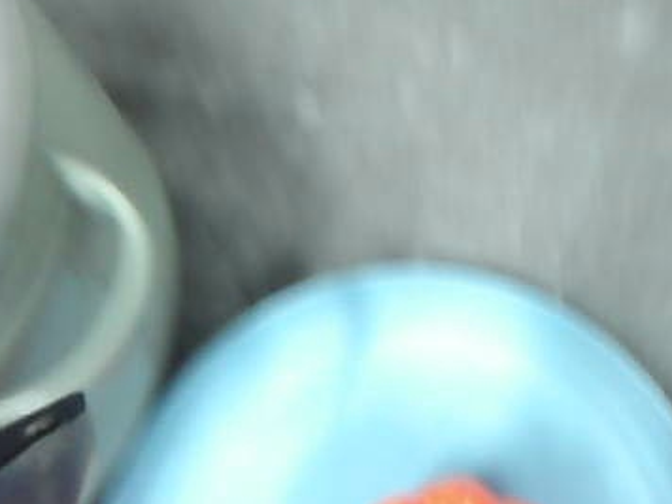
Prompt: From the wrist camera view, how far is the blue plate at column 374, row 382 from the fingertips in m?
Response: 0.179

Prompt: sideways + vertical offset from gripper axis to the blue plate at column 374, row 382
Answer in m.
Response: 0.006 left and 0.085 down

